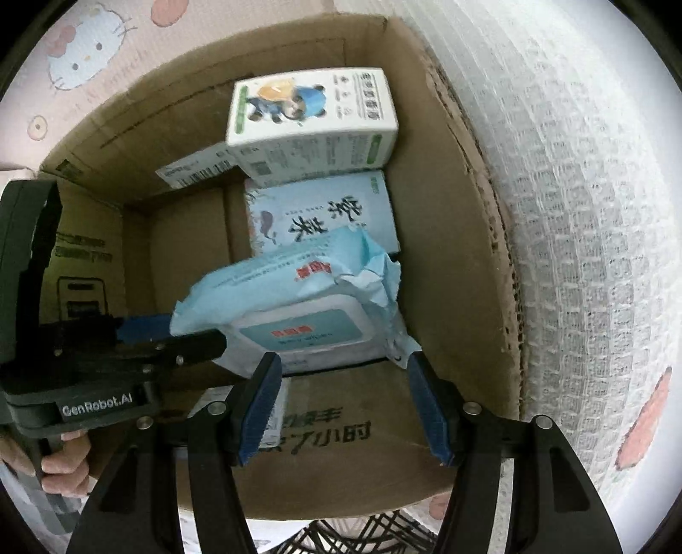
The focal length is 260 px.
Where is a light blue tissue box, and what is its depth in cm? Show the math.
Location: (319, 212)
Opposite edges: (248, 222), (392, 212)
Size in pixels = sqrt((392 - 248)**2 + (222 - 212)**2) = 144 px
True size ~ 11.1 cm
Depth = focal length * true size / size in pixels = 260 * 11.1 / 144 = 20.0 cm
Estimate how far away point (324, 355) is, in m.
0.210
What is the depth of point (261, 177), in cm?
17.2
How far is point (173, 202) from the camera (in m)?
0.246
